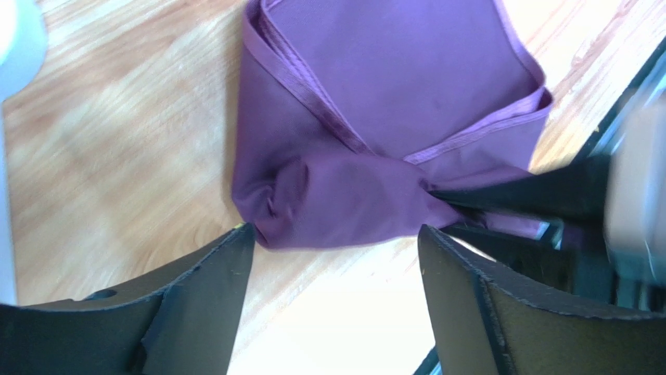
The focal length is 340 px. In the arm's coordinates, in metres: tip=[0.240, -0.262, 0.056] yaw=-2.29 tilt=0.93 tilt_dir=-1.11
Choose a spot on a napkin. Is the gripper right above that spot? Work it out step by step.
Napkin: at (391, 86)
Where the gripper would land: (318, 227)
Offset right in the picture: about 0.063 m
Offset up in the picture: about 0.084 m
Picture right, in the arm's axes = (cos(yaw), sin(yaw)) = (cos(-2.29), sin(-2.29)) = (-0.659, -0.752)
Picture up, in the arm's axes = (-sin(yaw), cos(yaw)) = (0.752, -0.659)
Move = offset right * picture right + offset up * picture up = 0.063 * (-0.659, -0.752) + 0.084 * (0.752, -0.659) = (0.022, -0.103) m
Target = tip + move = (0.240, -0.262) + (0.022, -0.103) = (0.262, -0.365) m
Distance to move = sqrt(0.022^2 + (-0.103)^2) = 0.105 m
Lined up (within 0.02 m)? 0.105 >= 0.02, so no
